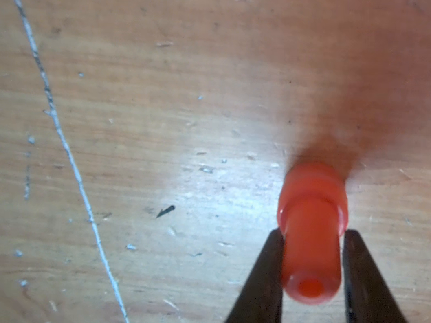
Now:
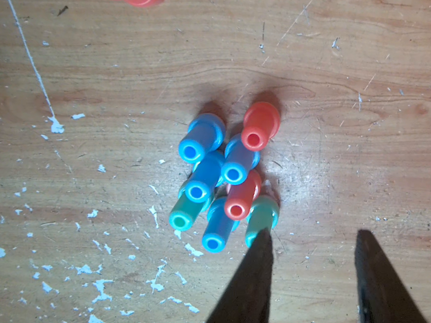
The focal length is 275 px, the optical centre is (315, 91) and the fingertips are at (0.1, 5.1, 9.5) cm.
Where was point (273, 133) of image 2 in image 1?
out of view
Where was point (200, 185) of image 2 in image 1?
out of view
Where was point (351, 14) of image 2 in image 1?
out of view
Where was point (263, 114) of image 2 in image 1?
out of view
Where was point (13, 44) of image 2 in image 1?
[80, 243]
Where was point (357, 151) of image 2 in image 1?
out of view
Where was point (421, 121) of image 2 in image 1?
out of view
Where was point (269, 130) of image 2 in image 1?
out of view
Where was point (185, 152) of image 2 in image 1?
out of view
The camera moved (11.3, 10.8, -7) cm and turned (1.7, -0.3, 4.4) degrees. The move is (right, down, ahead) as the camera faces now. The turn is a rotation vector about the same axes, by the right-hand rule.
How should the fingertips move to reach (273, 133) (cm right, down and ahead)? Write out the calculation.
In image 1: out of view, so can't triangulate
Estimated depth ~ 19.6 cm
Right of the camera ~ -3.0 cm
Down from the camera ~ 2.8 cm
Offset = (right, down, depth) - fingertips = (-3.0, 2.8, 19.6) - (0.1, 5.1, 9.5) = (-3.1, -2.3, 10.1) cm
Between the fingers? no
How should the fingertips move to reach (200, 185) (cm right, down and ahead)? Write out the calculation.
In image 1: out of view, so can't triangulate
Estimated depth ~ 18.3 cm
Right of the camera ~ -7.6 cm
Down from the camera ~ 5.9 cm
Offset = (right, down, depth) - fingertips = (-7.6, 5.9, 18.3) - (0.1, 5.1, 9.5) = (-7.7, 0.8, 8.8) cm
Between the fingers? no
